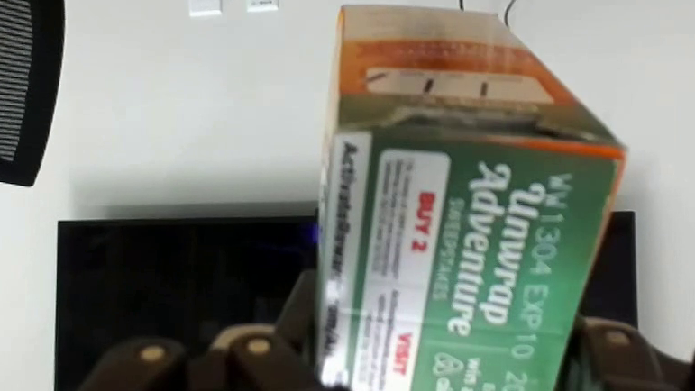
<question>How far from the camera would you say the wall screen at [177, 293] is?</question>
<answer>Seen from the camera, the wall screen at [177, 293] lies at a depth of 1.433 m.</answer>
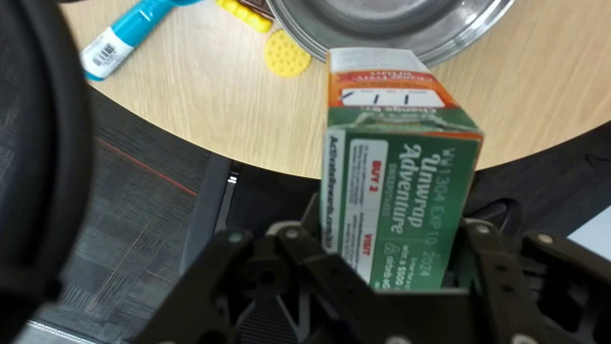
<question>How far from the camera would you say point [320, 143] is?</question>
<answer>Seen from the camera, point [320, 143] lies at a depth of 0.408 m.</answer>
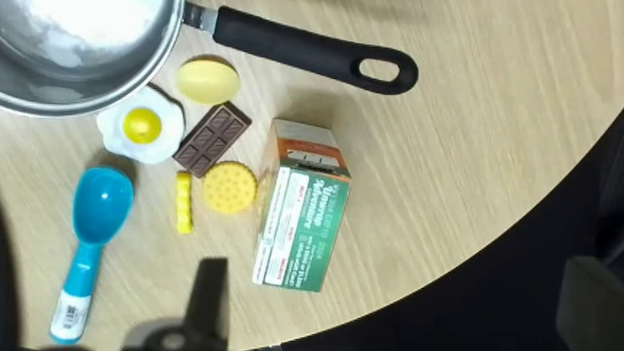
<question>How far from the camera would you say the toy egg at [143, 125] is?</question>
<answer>Seen from the camera, the toy egg at [143, 125] lies at a depth of 0.495 m.</answer>
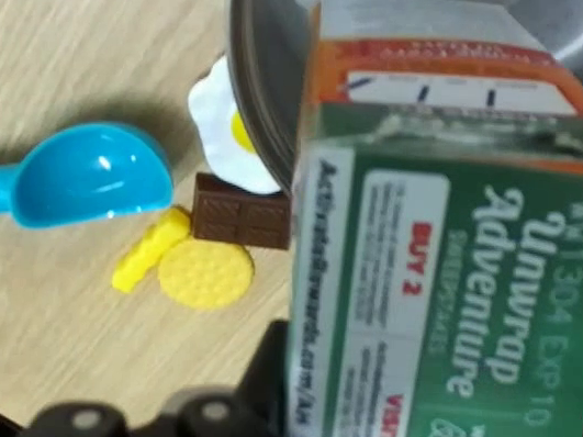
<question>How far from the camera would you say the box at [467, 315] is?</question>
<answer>Seen from the camera, the box at [467, 315] lies at a depth of 0.119 m.</answer>
